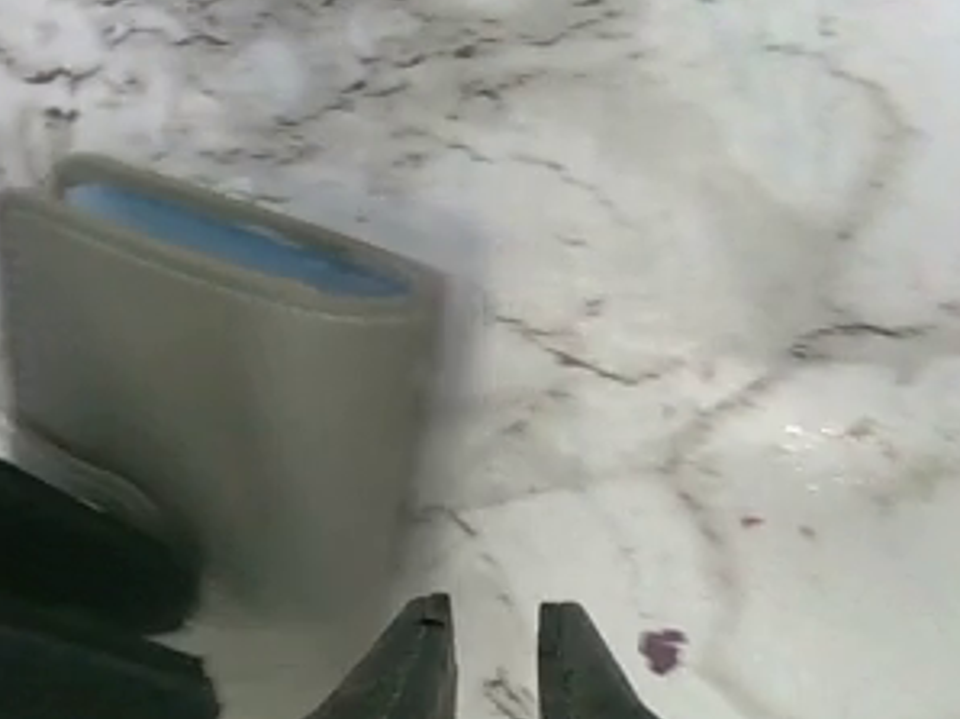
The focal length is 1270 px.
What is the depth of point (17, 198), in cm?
19.4
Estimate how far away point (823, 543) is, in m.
0.197
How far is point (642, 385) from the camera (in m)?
0.199
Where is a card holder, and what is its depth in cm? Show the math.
Position in the image: (223, 359)
Opposite edges: (6, 339), (417, 459)
Apparent size = √((417 - 6)² + (459 - 339)²) = 428 px
Physical size ≈ 7.0 cm
Distance from the camera = focal length × physical size / apparent size = 1270 × 7.0 / 428 = 20.8 cm
